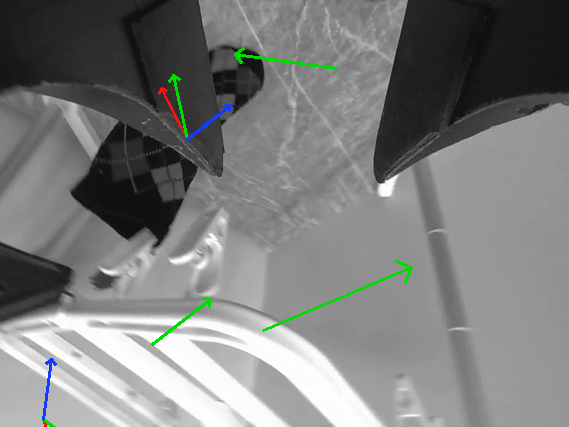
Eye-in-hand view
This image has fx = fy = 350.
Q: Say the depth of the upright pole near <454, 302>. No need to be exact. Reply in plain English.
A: The upright pole near <454, 302> lies at roughly 37cm from the camera.
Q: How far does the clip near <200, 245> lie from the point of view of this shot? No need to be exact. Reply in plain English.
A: In this image, the depth of the clip near <200, 245> is roughly 19cm.
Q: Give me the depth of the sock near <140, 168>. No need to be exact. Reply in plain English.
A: The depth at the sock near <140, 168> is 26cm.
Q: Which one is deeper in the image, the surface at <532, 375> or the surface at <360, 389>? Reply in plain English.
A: When the surface at <360, 389> and the surface at <532, 375> are compared by camera distance, the farther is the surface at <360, 389>.
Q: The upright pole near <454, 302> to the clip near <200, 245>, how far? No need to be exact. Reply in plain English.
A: The distance separating the upright pole near <454, 302> and the clip near <200, 245> is roughly 30cm.
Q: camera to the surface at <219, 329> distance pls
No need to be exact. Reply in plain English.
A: The surface at <219, 329> is at a depth of 14cm.
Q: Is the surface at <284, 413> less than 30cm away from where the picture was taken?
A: no
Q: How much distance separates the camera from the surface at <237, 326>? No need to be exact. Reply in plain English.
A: The distance between the camera and the surface at <237, 326> comes out to 14cm.
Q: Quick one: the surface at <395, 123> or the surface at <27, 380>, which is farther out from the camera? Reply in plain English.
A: Between the surface at <395, 123> and the surface at <27, 380>, the one that lies farther from the camera is the surface at <27, 380>.
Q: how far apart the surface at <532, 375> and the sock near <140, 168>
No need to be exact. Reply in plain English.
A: As the crow flies, the surface at <532, 375> to the sock near <140, 168> is 48cm.
